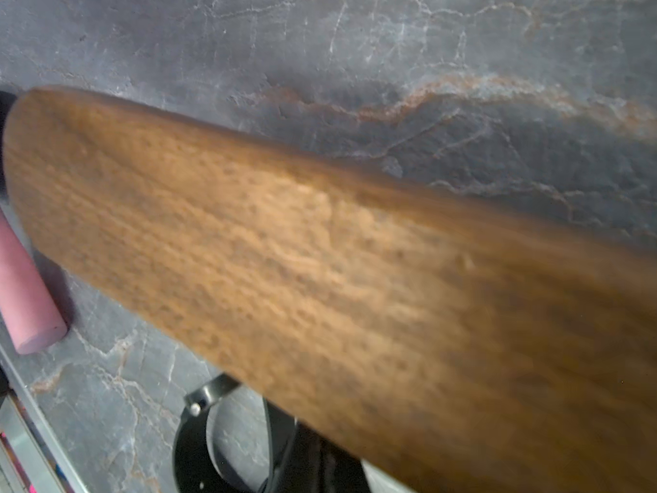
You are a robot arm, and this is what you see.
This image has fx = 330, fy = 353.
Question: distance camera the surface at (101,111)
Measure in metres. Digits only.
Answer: 0.080

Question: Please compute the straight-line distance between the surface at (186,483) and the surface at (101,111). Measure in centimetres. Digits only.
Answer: 14.8

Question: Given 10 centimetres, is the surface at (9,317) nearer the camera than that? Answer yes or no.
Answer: no

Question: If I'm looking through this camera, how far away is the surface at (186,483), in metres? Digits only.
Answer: 0.148

